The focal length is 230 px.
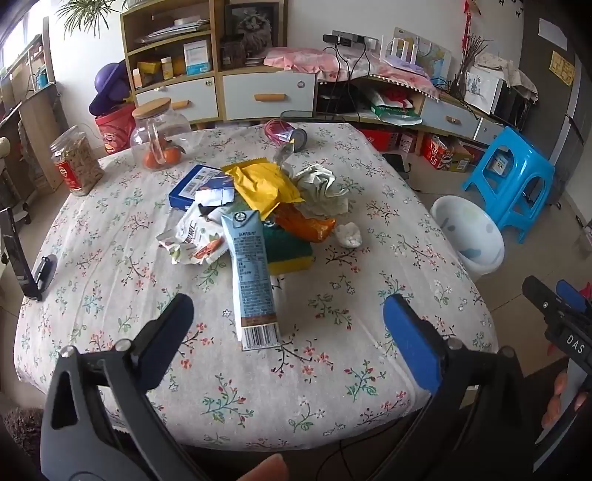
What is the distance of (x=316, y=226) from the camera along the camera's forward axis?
0.253m

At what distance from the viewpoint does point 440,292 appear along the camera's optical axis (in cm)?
23.5

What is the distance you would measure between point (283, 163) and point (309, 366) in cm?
25.6

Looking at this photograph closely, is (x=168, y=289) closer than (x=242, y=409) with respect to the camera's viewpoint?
No

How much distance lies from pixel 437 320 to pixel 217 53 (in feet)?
3.304

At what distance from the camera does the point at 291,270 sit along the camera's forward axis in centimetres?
25.5

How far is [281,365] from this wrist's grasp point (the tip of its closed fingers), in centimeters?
10.7

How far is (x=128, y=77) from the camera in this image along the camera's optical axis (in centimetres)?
63.6

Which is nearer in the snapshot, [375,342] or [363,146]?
[375,342]

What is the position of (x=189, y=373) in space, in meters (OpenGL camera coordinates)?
(-0.095, -0.136, -0.175)

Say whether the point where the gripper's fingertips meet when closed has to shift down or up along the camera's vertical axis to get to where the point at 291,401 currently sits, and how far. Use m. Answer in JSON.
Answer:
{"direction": "down", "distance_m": 0.117}

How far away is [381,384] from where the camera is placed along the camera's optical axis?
0.170 metres

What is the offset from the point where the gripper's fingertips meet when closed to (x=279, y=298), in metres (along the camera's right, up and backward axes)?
(-0.009, -0.035, -0.108)

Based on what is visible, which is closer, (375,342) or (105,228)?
(375,342)

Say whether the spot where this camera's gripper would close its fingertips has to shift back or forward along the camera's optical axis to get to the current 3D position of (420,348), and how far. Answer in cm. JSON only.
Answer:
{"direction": "back", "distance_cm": 6.2}

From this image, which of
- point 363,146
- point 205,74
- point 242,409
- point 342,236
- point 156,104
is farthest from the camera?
point 205,74

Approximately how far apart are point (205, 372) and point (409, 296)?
0.238m

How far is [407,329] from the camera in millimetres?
81

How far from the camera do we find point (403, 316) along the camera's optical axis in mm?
86

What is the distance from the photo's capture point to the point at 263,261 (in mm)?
184

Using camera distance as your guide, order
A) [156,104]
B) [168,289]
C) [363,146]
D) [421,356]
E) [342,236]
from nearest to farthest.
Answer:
1. [421,356]
2. [168,289]
3. [342,236]
4. [156,104]
5. [363,146]

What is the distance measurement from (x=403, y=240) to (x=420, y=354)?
0.255 m

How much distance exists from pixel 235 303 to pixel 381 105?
3.547ft

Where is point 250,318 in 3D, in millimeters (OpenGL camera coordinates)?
(-29, -67, -166)

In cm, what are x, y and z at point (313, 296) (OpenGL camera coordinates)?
(2.9, -6.9, -24.0)

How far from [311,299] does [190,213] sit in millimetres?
190

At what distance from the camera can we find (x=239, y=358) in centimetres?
19.1
